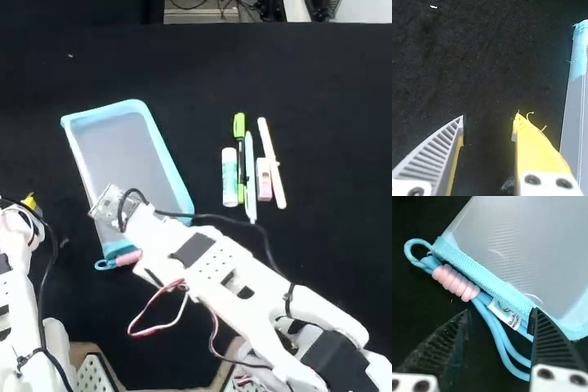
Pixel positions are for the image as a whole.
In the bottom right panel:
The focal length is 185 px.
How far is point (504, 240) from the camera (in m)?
0.143
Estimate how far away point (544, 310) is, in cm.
15.0
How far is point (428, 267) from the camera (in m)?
0.136
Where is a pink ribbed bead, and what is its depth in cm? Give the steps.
Position in the image: (455, 282)
Edge pixels: (435, 268), (474, 297)
Span in the image = sqrt((474 - 435)^2 + (297 - 268)^2) = 49 px
Real span ≈ 3.5 cm
Distance from the camera = focal length * real span / span in the image = 185 * 3.5 / 49 = 13.2 cm
